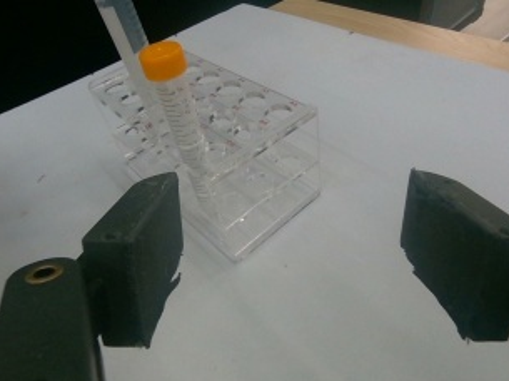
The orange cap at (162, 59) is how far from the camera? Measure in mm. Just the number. 164
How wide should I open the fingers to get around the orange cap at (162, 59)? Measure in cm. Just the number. 2.0
